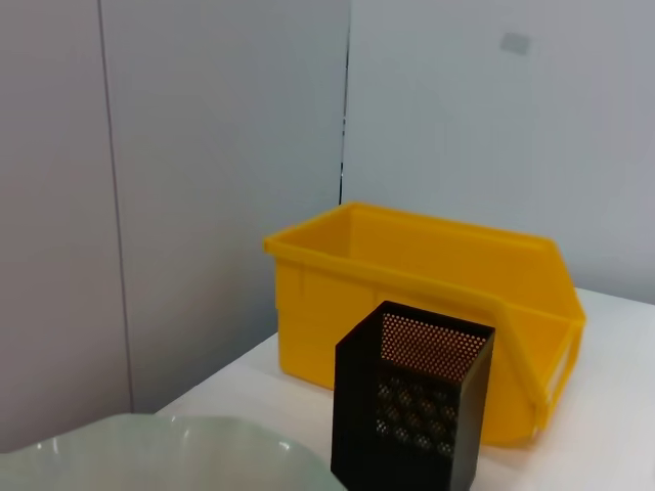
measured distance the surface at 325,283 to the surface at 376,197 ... 38.3 cm.
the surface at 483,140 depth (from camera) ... 74.0 cm.
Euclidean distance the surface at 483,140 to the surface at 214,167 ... 34.6 cm.
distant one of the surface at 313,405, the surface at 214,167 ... The surface at 214,167.
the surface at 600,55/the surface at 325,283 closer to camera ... The surface at 325,283.
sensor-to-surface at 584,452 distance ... 43.4 cm.
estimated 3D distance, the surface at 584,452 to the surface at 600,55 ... 43.0 cm.
